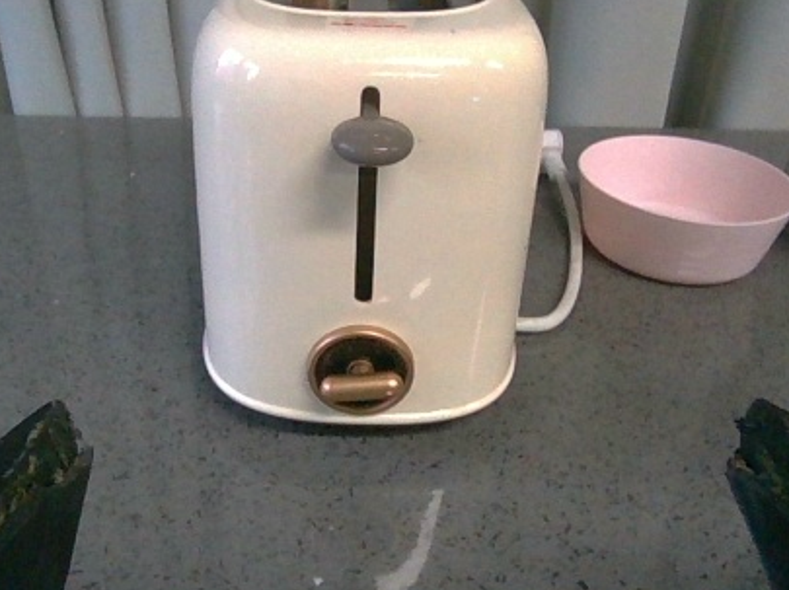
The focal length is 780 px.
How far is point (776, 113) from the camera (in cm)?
61.8
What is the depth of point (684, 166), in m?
0.485
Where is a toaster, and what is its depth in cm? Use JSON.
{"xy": [367, 131], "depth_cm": 22.4}
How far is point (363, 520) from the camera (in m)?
0.278
